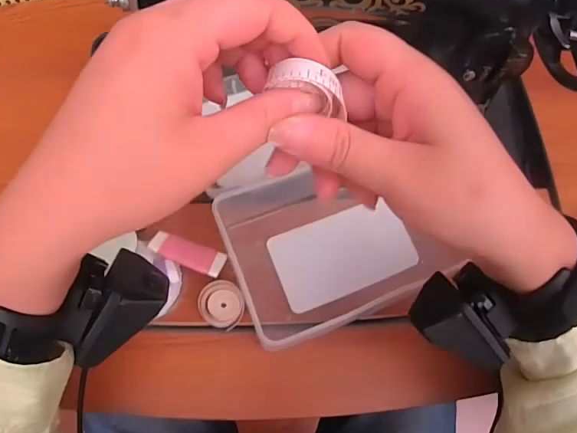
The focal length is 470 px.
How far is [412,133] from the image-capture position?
18.3cm

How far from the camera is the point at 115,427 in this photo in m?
0.444

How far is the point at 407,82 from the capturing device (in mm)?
178

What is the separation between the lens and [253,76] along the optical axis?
0.662 ft

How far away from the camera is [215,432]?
0.512 m

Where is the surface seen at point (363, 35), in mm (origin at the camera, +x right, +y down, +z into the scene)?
(34, -75, 188)

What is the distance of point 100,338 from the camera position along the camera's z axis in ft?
0.691

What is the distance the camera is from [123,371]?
0.311m

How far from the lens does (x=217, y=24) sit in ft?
0.495

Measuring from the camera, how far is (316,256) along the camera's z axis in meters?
0.352

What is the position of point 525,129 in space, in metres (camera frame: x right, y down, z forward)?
(0.242, -0.080, 0.426)

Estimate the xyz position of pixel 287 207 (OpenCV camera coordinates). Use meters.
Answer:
(-0.001, -0.007, 0.364)
